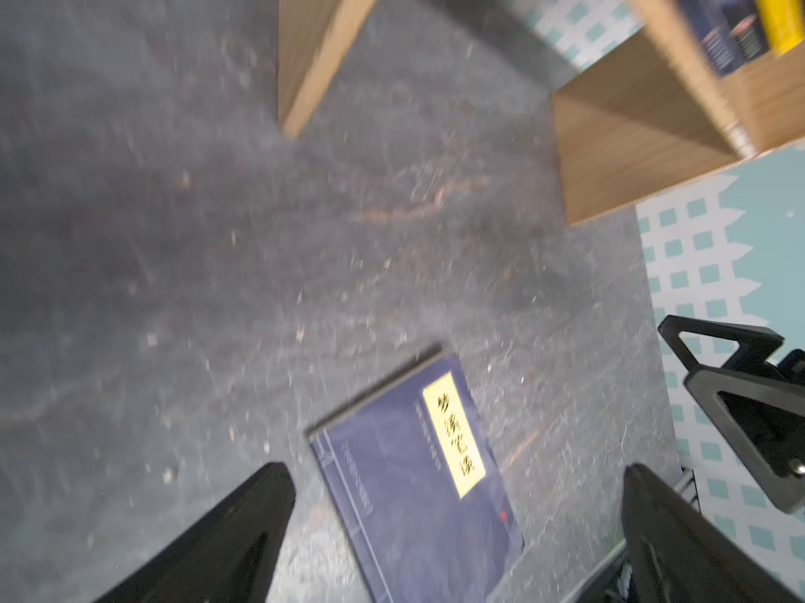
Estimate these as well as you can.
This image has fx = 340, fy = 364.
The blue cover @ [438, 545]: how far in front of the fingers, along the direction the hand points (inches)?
Approximately 3.6 inches
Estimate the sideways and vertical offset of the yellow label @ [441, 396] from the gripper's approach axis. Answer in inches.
0.3 inches to the left, then 4.5 inches down
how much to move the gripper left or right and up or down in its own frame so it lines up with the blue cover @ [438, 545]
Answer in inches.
0.4 inches to the left, then 7.7 inches down
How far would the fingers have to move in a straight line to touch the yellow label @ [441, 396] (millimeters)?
Approximately 193 millimeters
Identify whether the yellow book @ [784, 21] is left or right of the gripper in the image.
Right
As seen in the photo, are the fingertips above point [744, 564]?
Yes
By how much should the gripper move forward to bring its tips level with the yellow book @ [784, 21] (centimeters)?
Approximately 16.2 centimeters
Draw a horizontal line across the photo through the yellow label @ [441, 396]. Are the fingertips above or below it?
Below
